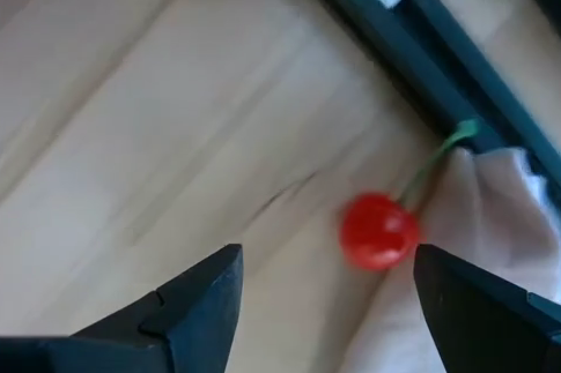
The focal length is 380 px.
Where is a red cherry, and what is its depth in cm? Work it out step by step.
Position in the image: (381, 233)
Edges: (348, 205), (402, 259)
Size in the image = √((402 - 348)² + (259 - 205)²) = 76 px
True size ≈ 2.6 cm
Distance = focal length · true size / size in the image = 380 · 2.6 / 76 = 13.0 cm
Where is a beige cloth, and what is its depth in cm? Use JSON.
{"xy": [491, 222], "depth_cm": 11.1}
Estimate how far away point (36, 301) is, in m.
0.126
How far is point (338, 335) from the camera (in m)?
0.143
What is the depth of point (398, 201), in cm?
13.5
